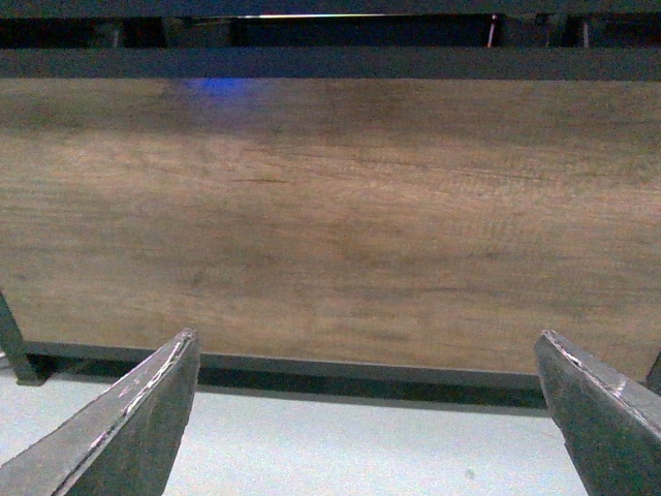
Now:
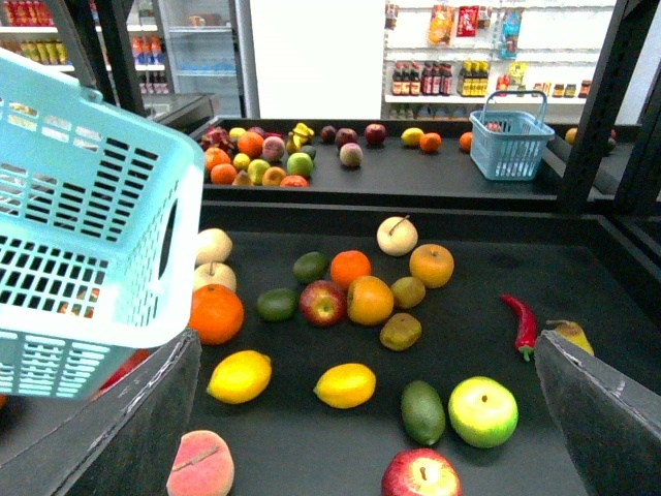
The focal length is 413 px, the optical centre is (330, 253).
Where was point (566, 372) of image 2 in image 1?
on the gripper
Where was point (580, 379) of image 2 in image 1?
on the gripper
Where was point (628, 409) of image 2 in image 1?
on the gripper
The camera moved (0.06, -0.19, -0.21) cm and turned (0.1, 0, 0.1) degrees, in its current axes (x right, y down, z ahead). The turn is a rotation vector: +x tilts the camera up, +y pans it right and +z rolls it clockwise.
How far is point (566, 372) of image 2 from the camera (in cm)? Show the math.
In image 1: it moves with the camera, so can't triangulate
Depth ~ 8.8 cm
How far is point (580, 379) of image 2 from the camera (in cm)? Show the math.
In image 1: it moves with the camera, so can't triangulate
Depth ~ 8.4 cm
